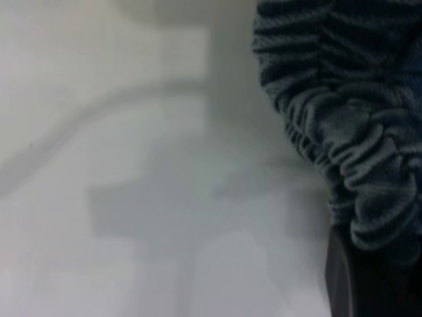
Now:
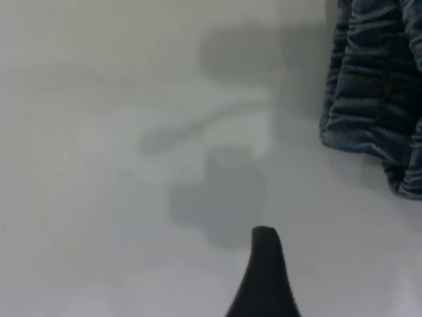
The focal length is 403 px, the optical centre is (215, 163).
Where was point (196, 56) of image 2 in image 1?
out of view
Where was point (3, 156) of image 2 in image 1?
out of view
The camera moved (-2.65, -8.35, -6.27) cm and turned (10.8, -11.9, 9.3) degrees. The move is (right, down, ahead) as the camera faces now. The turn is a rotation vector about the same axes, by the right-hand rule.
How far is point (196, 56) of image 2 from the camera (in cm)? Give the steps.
In image 1: out of view, so can't triangulate
Depth ≈ 18.2 cm
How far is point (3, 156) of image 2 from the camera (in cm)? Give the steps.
In image 1: out of view, so can't triangulate
Depth ≈ 19.2 cm
